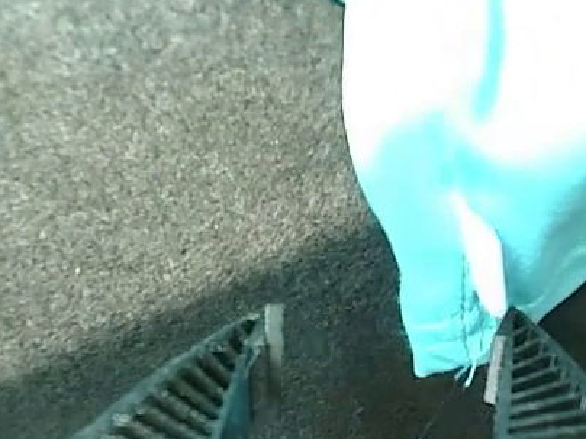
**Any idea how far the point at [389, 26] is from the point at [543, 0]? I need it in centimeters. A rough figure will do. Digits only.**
3

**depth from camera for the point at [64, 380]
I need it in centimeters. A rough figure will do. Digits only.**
16

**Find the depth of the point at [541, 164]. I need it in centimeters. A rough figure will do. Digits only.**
13

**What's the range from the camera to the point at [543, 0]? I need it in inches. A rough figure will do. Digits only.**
5

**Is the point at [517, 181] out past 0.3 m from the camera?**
no

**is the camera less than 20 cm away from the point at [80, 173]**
yes

